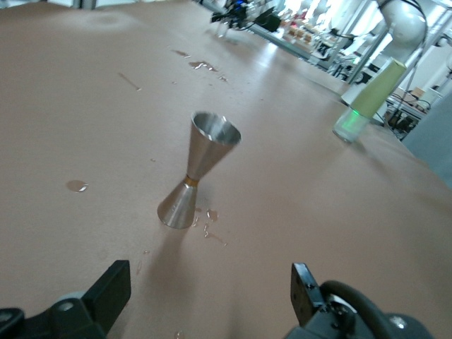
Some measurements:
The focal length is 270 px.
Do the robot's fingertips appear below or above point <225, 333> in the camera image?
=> Above.
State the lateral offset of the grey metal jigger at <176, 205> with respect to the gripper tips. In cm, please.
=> Left by 4.3 centimetres.
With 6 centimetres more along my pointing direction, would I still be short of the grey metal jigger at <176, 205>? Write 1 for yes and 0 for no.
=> 1
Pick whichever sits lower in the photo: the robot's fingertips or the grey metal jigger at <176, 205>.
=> The robot's fingertips.
